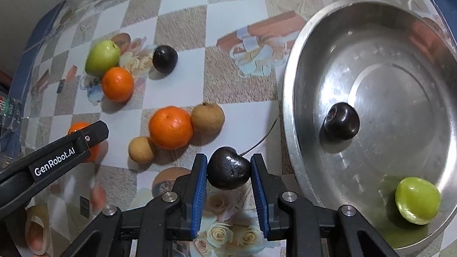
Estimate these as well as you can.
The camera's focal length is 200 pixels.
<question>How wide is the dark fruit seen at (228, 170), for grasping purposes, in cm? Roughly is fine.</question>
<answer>3 centimetres</answer>
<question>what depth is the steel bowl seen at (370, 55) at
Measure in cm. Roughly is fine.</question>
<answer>16 centimetres</answer>
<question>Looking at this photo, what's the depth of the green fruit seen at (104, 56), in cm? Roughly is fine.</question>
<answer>20 centimetres</answer>
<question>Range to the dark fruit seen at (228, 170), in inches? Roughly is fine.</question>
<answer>5 inches</answer>
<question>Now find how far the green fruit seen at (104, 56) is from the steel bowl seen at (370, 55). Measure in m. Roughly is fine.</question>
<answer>0.29 metres</answer>
